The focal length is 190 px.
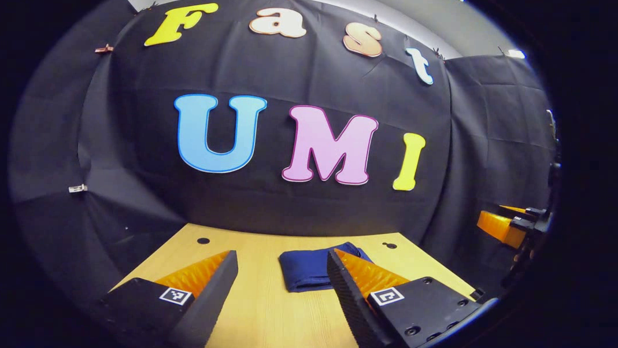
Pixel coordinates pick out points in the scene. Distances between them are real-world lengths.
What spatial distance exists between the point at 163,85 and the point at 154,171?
41.3 centimetres

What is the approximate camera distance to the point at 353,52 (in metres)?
0.665

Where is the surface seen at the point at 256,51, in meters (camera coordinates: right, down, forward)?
(-0.188, -0.560, 0.565)

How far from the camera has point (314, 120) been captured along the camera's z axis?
662mm

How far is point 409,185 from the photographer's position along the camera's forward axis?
821 mm

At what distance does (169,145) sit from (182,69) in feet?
1.197

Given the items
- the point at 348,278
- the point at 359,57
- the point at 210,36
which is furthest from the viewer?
the point at 359,57

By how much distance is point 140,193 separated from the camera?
55.7 centimetres

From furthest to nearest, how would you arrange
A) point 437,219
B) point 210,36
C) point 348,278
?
1. point 437,219
2. point 210,36
3. point 348,278

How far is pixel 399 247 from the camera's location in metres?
0.812

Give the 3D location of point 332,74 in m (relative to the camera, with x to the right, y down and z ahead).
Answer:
(0.110, -0.461, 0.657)

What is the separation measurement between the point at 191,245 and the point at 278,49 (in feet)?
3.239

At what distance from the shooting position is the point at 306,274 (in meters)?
0.512

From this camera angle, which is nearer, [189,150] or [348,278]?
[348,278]

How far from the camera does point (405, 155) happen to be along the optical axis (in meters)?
0.782

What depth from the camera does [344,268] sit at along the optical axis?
110 mm

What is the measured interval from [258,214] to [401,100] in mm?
883

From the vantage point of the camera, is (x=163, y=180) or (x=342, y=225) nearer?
(x=163, y=180)

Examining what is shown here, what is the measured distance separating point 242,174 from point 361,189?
1.609 feet

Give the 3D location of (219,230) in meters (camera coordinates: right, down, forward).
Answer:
(-0.415, 0.312, 0.771)

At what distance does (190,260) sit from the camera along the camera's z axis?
0.502m

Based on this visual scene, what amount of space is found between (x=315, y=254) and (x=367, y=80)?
33.58 inches

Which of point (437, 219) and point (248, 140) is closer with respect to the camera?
point (248, 140)
